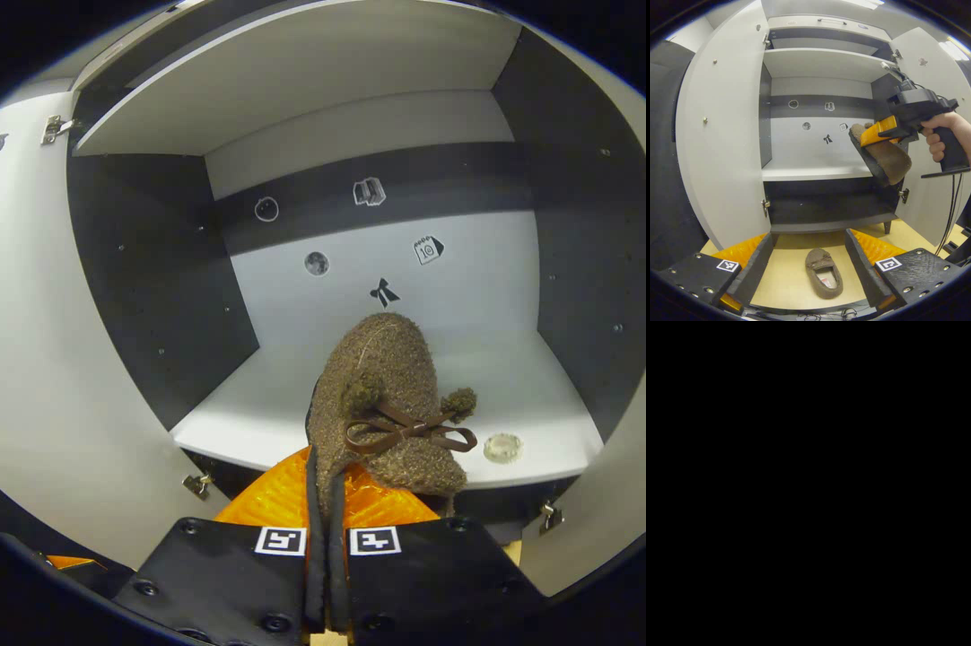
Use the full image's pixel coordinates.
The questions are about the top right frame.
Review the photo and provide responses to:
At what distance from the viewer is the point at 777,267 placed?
1.151ft

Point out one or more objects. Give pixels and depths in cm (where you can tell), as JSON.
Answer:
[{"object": "brown fuzzy slipper", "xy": [824, 272]}, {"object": "open shoe cabinet", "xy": [813, 171], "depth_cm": 42.4}]

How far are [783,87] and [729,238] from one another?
23.91 inches

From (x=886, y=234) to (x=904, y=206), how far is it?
0.201 metres

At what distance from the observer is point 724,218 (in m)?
0.166

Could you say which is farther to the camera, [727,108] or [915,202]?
[915,202]

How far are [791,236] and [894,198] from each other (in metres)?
0.463

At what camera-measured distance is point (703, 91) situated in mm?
110

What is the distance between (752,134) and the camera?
307 mm

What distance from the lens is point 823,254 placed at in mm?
365

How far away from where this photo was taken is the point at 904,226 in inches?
20.17

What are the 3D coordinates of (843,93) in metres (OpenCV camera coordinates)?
(0.152, -0.342, 0.560)

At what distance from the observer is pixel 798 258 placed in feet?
1.322

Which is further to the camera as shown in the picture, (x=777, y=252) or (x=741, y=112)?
(x=777, y=252)

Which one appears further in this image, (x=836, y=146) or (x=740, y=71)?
(x=836, y=146)

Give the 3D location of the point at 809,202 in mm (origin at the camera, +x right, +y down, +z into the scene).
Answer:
(-2, 217, 620)

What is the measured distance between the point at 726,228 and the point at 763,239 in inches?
3.47

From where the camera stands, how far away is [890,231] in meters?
0.501
